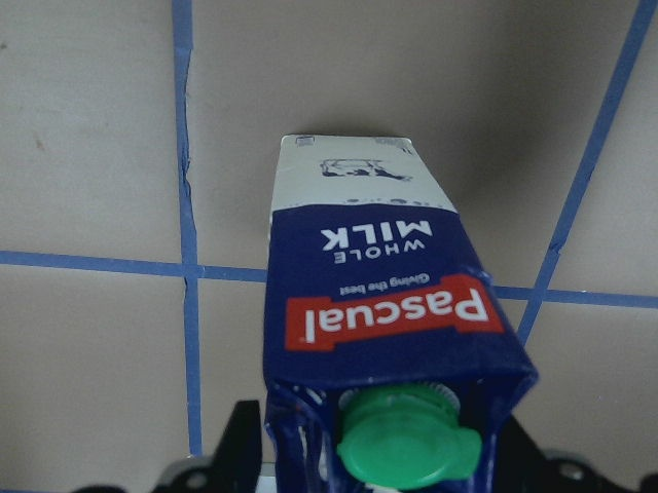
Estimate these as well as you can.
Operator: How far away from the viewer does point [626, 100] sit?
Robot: 10.5 inches
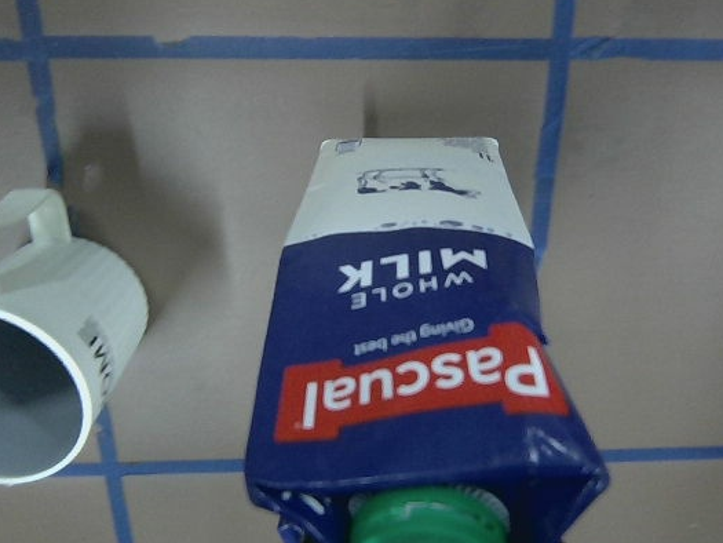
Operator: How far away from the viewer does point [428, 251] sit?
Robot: 6.5 inches
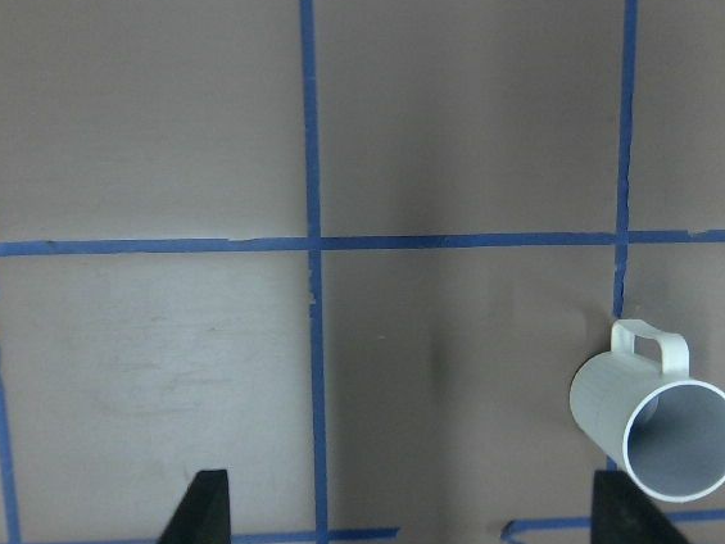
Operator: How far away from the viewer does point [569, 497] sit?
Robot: 19.5 inches
